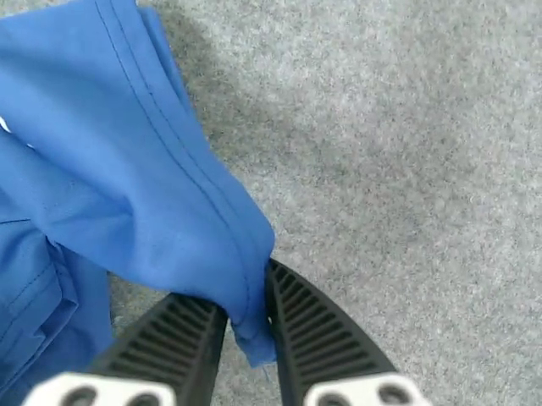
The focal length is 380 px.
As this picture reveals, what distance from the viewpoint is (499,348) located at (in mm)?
301

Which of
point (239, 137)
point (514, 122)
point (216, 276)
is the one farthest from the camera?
point (514, 122)

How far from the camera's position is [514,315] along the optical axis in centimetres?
30.1

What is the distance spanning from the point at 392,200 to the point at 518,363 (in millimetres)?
180

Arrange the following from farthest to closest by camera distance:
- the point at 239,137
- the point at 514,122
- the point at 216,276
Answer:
the point at 514,122 > the point at 239,137 > the point at 216,276

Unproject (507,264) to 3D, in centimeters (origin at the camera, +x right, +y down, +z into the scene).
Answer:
(17.4, 4.7, 29.3)

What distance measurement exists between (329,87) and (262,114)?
0.046m

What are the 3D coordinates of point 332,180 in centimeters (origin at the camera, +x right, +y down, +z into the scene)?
(3.5, -1.5, 25.1)

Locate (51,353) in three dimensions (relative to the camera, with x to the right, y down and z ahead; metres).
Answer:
(-0.123, 0.081, 0.206)

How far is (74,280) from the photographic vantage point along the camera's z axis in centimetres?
20.6

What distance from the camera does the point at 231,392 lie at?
254 millimetres

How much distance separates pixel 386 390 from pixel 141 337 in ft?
0.184

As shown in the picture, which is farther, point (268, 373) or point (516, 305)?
point (516, 305)

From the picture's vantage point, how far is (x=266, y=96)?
0.235m

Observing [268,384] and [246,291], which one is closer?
[246,291]

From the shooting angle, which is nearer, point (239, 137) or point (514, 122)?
point (239, 137)

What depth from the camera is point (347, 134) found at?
0.249 metres

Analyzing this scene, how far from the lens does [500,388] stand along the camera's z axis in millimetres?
307

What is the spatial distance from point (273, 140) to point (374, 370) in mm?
176

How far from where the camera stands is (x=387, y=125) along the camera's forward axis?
0.837 feet

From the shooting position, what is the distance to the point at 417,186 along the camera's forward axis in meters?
0.267

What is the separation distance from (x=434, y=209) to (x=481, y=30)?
0.127m

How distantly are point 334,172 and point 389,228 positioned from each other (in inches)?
2.25
